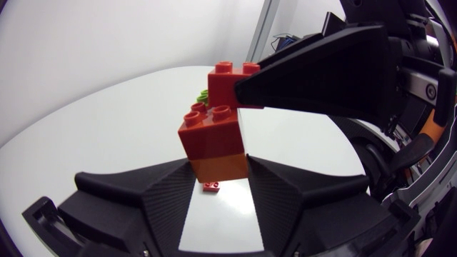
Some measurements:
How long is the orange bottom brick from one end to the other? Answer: 3cm
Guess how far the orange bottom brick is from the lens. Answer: 9cm
